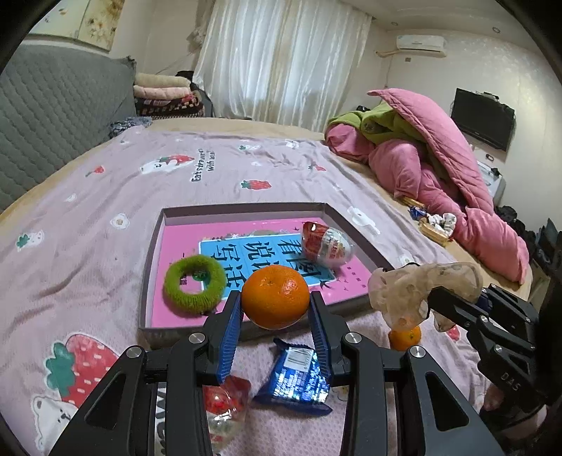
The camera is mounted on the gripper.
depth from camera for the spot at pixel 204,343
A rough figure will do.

7 centimeters.

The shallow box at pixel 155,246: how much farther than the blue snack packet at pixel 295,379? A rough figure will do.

10 centimeters.

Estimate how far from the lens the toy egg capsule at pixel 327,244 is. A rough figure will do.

27 centimeters.

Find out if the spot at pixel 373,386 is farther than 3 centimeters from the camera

Yes.

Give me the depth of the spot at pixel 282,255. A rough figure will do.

31 centimeters.

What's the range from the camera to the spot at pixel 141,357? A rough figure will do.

6 centimeters.

